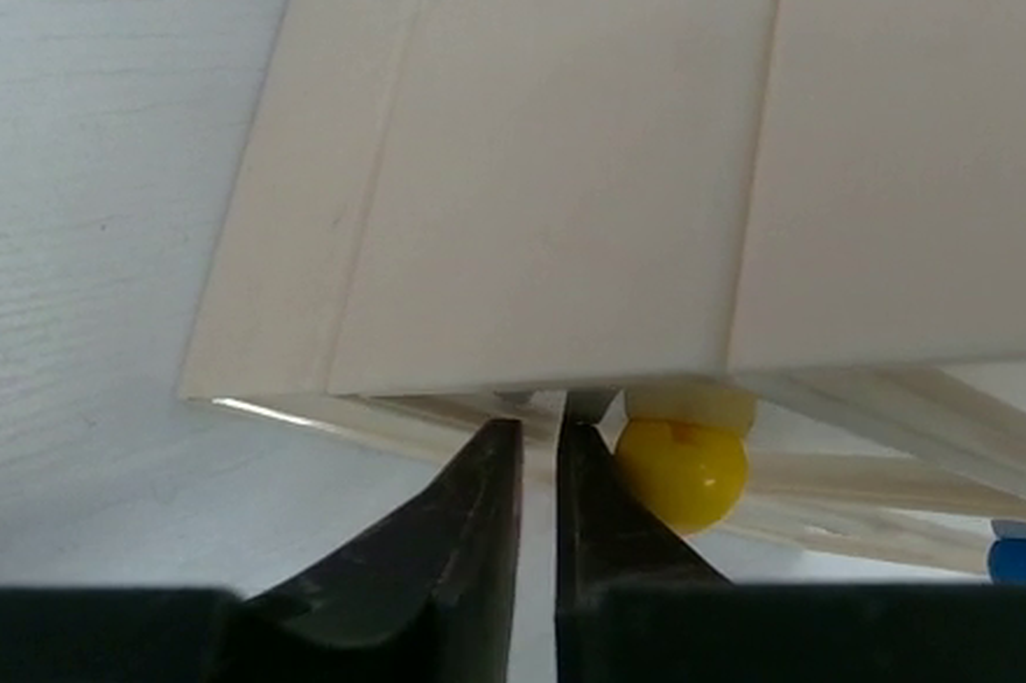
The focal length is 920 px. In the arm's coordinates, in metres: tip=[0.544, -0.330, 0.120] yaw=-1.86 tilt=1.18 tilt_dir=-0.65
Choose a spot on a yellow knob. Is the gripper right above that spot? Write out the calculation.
Yellow knob: pixel (679, 469)
Where the gripper would land: (539, 444)
Error right in the image ≈ 0.000 m
Error up in the image ≈ -0.005 m
Image right, in the arm's axes = (cos(yaw), sin(yaw)) = (cos(-1.86), sin(-1.86)) = (-0.285, -0.958)
Image up, in the arm's axes = (-sin(yaw), cos(yaw)) = (0.958, -0.285)
Move = error right · image right + error up · image up = 0.000 · (-0.285, -0.958) + (-0.005) · (0.958, -0.285) = (-0.005, 0.001) m
Target = tip + move = (0.544, -0.330) + (-0.005, 0.001) = (0.539, -0.329) m
Distance to move = √((-0.005)² + 0.001²) = 0.005 m
Lined up (within 0.02 m)? 0.005 < 0.02, so yes
